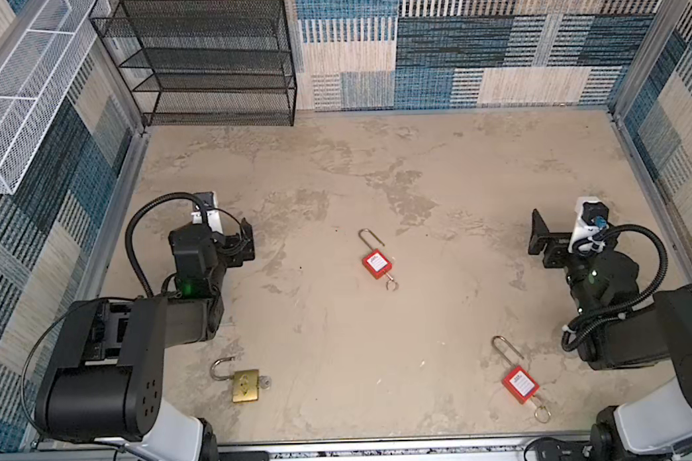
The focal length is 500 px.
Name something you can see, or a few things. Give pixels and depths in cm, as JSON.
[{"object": "red padlock", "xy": [518, 383], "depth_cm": 81.5}]
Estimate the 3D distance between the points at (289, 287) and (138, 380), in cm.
49.5
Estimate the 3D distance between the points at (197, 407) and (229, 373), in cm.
6.8
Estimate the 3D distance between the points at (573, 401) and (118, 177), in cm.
104.2
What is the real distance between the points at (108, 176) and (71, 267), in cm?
23.8
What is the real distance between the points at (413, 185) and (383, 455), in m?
0.525
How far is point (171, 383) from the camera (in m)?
0.829
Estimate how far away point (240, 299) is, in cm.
93.1
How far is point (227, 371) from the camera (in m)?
0.844
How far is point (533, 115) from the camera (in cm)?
124.6
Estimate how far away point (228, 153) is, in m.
1.165
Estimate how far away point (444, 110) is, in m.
1.291
